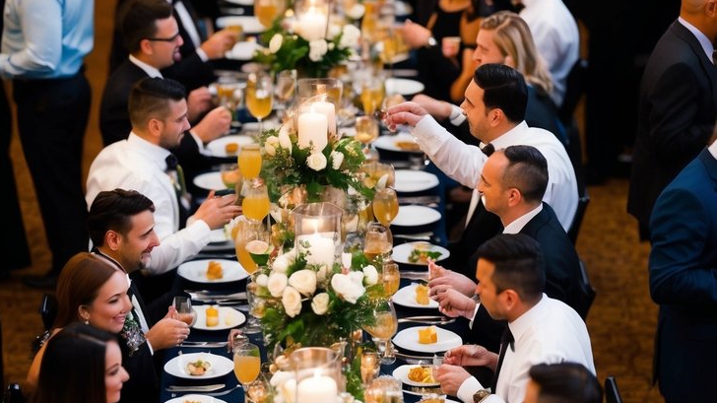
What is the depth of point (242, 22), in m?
8.219
